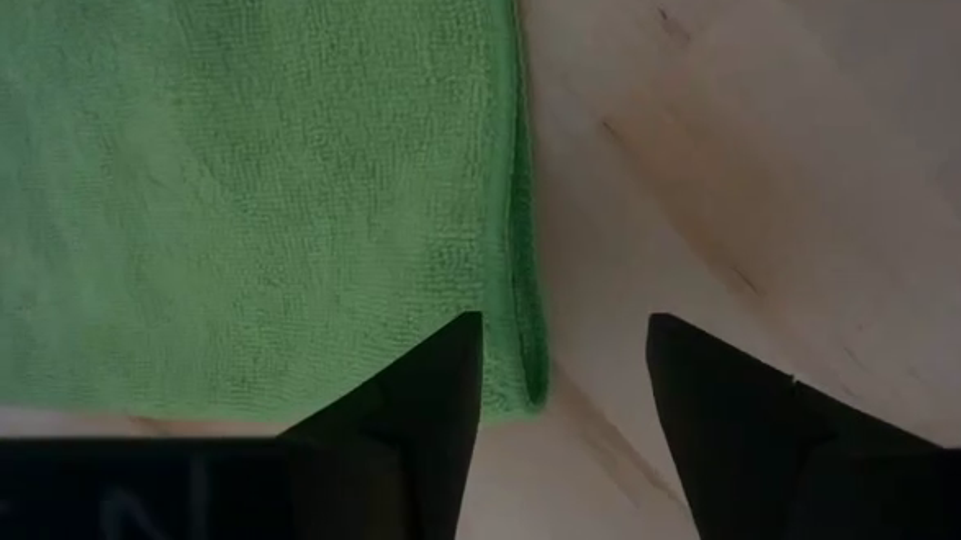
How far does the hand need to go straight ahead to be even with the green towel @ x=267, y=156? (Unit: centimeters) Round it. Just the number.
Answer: 4
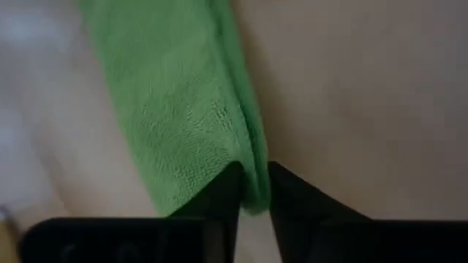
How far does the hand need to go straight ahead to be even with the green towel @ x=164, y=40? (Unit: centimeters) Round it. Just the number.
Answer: 6
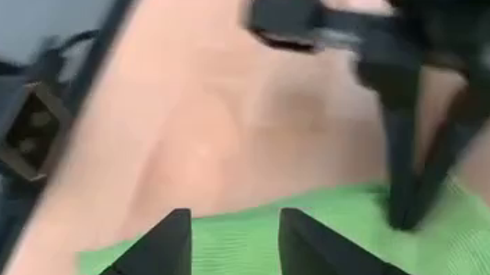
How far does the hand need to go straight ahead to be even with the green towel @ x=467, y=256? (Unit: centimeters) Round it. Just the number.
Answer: 8
